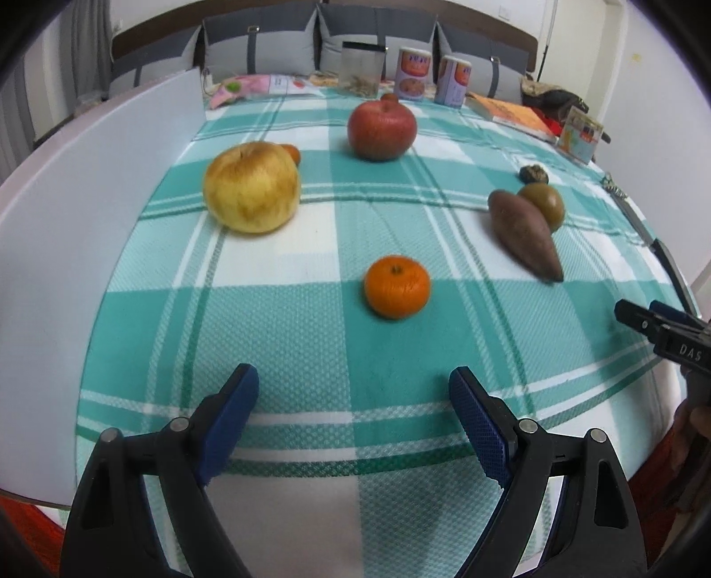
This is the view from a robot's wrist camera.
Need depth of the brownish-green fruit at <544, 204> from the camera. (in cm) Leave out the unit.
17.5

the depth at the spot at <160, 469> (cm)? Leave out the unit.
4.7

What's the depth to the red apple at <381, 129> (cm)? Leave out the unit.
21.4

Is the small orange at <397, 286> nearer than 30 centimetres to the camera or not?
Yes

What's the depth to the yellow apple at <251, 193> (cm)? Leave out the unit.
14.1

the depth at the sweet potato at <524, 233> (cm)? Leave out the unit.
16.3

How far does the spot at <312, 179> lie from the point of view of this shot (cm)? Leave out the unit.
21.8

